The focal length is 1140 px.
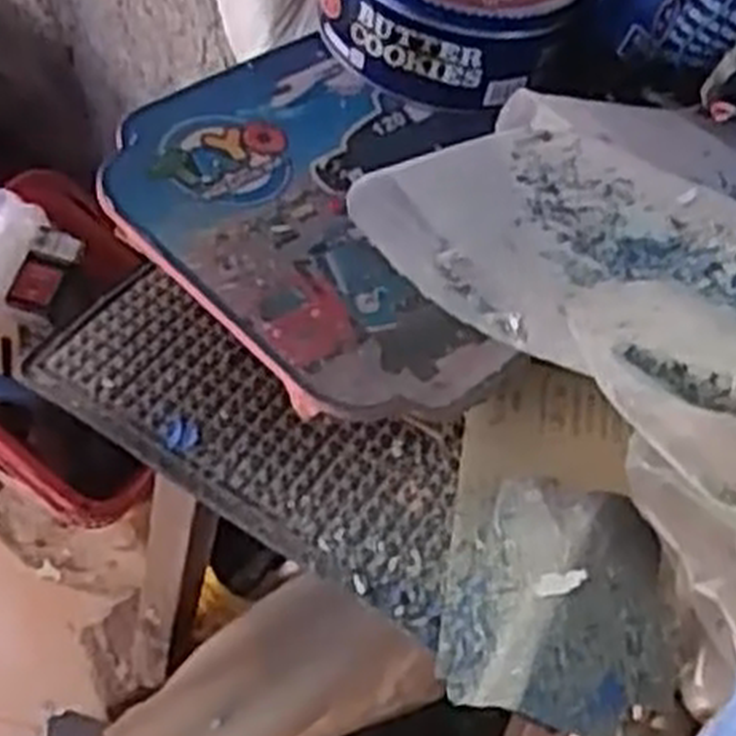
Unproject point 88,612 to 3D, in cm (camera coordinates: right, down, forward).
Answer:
(-34.3, 30.0, 145.6)

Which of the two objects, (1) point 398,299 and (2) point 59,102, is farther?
(2) point 59,102

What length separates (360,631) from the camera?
3.504ft

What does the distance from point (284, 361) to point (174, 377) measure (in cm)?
14.5

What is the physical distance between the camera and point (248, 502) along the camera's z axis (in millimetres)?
735

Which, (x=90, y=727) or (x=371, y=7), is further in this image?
(x=90, y=727)

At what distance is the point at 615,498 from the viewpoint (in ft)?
2.310

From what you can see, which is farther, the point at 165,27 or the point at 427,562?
the point at 165,27

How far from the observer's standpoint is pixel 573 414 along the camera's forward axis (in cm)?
78.8

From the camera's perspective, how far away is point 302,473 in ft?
2.434

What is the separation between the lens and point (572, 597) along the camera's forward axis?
67.9cm

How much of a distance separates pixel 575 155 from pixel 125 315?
34.5cm

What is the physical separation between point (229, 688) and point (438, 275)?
622mm

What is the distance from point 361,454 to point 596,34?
1.117ft

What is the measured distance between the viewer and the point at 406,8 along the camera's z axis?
0.766m

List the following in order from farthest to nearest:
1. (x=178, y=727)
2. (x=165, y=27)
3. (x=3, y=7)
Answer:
(x=3, y=7), (x=165, y=27), (x=178, y=727)

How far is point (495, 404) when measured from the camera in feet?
2.574

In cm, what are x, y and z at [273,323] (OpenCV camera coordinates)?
(-5.4, -2.7, 66.9)

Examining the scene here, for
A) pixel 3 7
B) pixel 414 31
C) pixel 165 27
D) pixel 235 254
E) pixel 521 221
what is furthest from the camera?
pixel 3 7

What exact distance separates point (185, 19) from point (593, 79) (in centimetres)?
66.0

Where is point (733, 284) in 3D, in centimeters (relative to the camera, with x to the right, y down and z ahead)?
(17.7, -4.0, 54.4)

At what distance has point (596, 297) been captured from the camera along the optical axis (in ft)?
1.737

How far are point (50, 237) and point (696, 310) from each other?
2.930 feet
